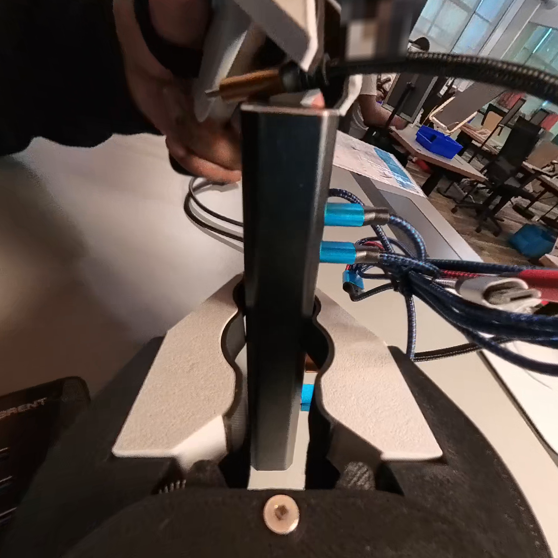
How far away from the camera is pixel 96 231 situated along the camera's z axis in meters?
0.255

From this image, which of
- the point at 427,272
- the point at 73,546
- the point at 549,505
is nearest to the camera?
the point at 73,546

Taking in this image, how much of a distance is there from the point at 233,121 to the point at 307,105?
0.355ft

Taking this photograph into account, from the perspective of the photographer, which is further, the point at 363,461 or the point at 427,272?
the point at 427,272

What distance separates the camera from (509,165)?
11.074ft

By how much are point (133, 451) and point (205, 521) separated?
0.079 ft

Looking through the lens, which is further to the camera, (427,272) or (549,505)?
(549,505)

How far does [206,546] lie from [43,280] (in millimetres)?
223

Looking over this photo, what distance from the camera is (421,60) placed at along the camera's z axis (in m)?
0.074

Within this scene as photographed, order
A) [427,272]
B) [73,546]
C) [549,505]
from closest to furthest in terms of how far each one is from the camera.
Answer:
1. [73,546]
2. [427,272]
3. [549,505]

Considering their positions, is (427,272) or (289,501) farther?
(427,272)

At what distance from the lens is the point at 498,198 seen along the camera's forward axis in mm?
4483

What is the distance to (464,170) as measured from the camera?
7.508ft

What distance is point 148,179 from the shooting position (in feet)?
1.107

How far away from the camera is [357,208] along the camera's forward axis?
98 millimetres

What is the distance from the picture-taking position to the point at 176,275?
251 mm

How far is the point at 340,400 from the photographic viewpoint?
7.3 centimetres

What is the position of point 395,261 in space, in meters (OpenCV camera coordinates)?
(0.042, -0.005, 0.108)

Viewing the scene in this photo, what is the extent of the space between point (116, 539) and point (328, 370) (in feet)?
0.191

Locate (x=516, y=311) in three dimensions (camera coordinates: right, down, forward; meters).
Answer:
(0.065, 0.009, 0.080)

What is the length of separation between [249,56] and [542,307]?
0.510m

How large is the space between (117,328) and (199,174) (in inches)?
4.46

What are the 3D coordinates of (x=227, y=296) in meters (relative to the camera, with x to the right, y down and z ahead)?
(-0.020, 0.008, 0.117)
